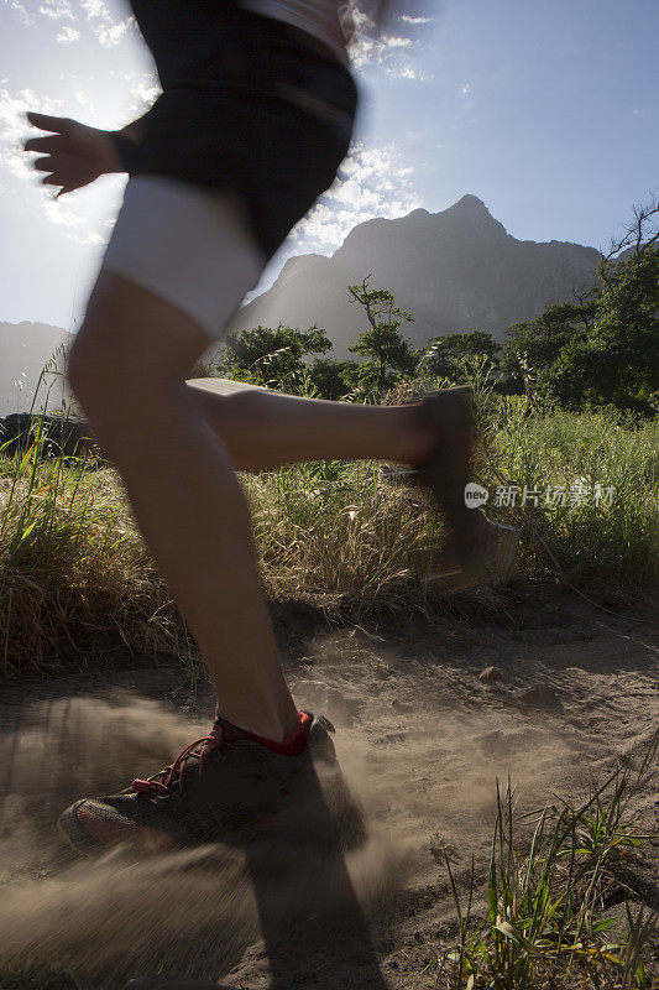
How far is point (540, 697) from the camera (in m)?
1.593
